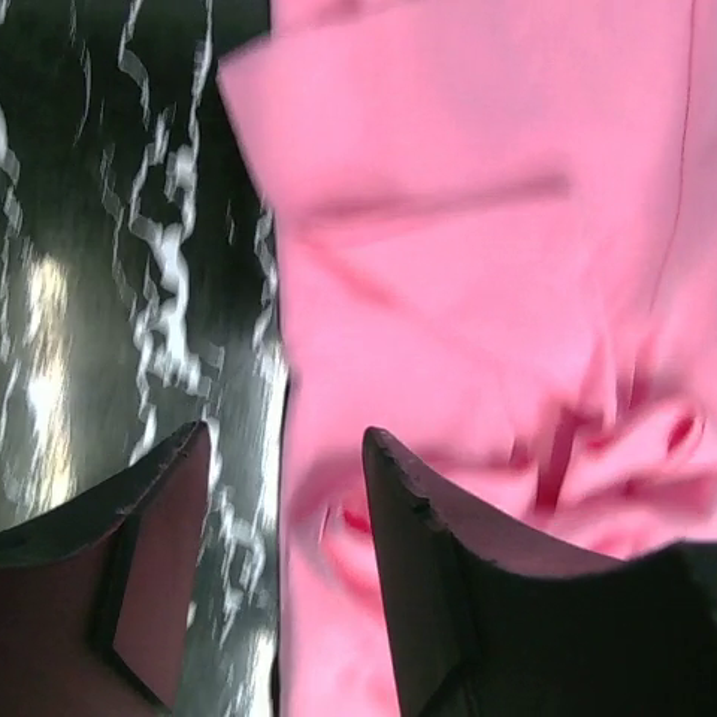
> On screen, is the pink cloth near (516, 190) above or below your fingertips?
Above
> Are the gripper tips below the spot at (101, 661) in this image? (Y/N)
N
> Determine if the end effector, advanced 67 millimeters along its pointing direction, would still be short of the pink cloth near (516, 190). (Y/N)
Y
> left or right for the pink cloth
Right
